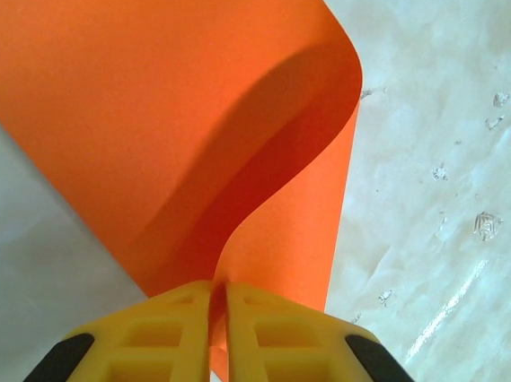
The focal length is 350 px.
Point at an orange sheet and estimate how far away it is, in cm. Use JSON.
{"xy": [176, 86], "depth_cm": 10.1}
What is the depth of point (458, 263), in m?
0.157
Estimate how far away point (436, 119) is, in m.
0.141
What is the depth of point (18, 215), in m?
0.090
